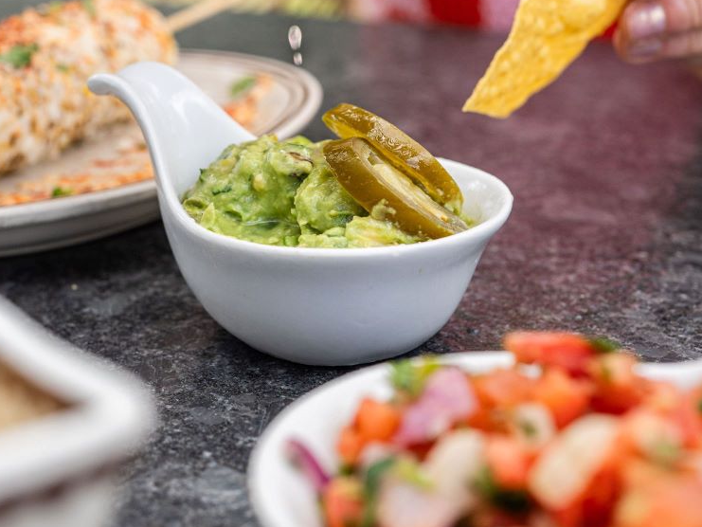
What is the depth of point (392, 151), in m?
0.467
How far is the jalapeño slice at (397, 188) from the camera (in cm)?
45.1
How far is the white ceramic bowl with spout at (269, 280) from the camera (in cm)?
44.7
